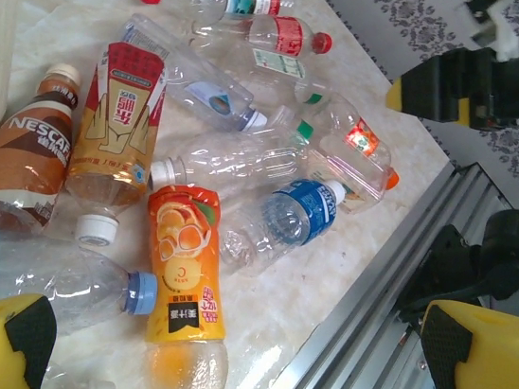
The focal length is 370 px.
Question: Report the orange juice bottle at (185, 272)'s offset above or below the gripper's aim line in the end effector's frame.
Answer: down: 11.5 centimeters

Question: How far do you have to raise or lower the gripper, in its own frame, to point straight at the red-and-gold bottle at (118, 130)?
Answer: down: 2.4 centimeters

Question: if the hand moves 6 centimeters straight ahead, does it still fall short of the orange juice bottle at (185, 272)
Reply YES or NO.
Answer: YES

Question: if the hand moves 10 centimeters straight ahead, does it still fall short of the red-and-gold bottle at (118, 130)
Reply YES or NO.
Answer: YES

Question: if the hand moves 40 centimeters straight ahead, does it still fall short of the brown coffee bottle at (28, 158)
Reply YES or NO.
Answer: NO

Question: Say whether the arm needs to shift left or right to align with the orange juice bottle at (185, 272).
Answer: left

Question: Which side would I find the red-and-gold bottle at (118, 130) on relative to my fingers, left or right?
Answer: left

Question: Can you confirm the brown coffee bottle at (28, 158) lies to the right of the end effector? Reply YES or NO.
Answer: NO

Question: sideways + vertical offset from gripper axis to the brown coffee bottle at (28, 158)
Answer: left: 14.8 centimeters, then down: 2.9 centimeters

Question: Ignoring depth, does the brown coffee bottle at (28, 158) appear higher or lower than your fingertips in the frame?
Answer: higher

